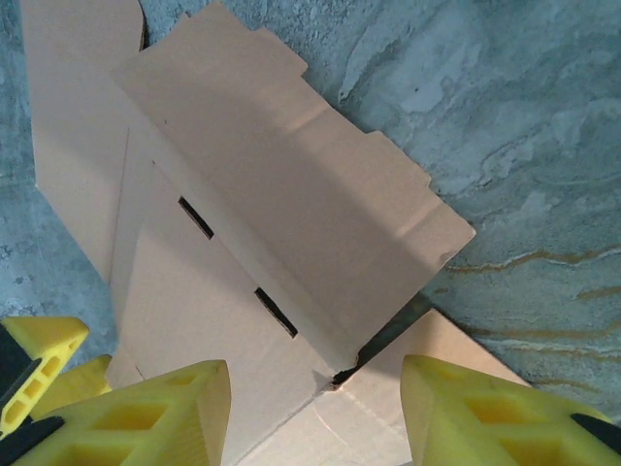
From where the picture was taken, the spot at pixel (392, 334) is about 11 centimetres away.
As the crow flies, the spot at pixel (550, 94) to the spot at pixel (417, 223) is 4 centimetres.
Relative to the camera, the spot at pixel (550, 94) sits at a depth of 7 centimetres.
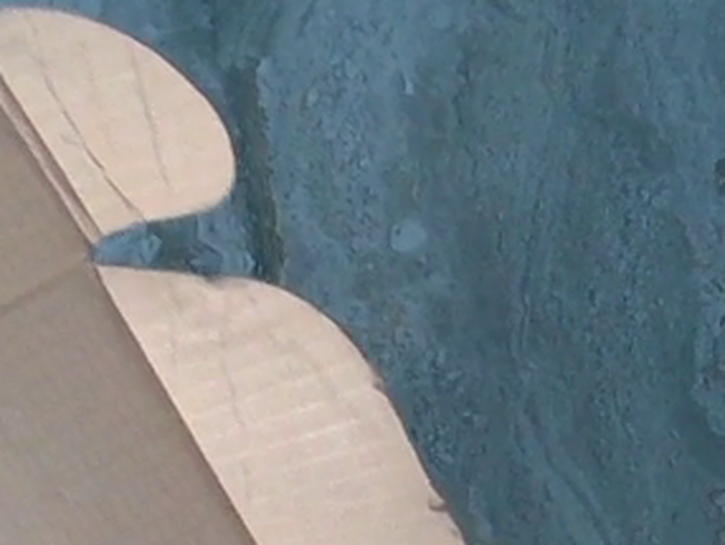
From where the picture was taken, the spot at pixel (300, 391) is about 15 centimetres away.
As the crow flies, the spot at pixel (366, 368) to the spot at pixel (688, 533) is 12 centimetres.
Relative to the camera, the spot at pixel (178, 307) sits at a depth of 15 centimetres.
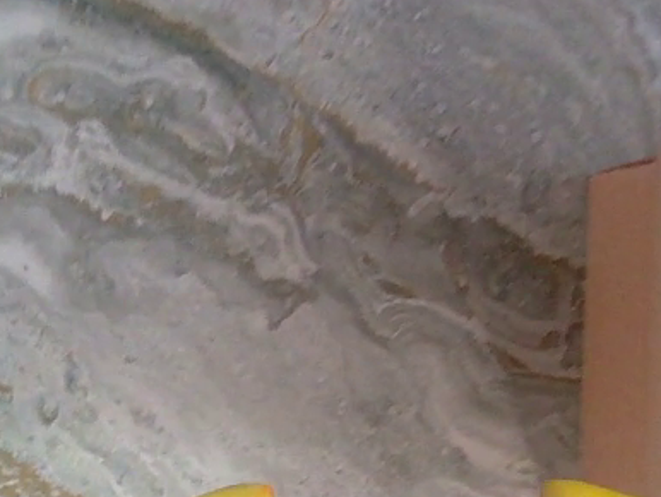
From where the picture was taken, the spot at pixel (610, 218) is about 23 centimetres away.
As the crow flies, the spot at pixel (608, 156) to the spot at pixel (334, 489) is 16 centimetres.
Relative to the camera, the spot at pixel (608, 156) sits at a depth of 25 centimetres.
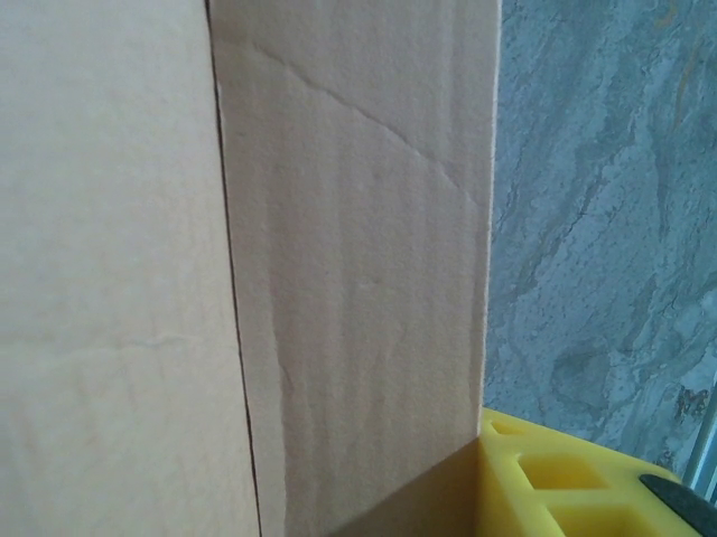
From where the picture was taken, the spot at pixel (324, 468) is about 6 centimetres away.
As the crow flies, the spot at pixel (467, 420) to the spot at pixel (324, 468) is 2 centimetres.
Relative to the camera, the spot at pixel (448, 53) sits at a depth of 6 centimetres.
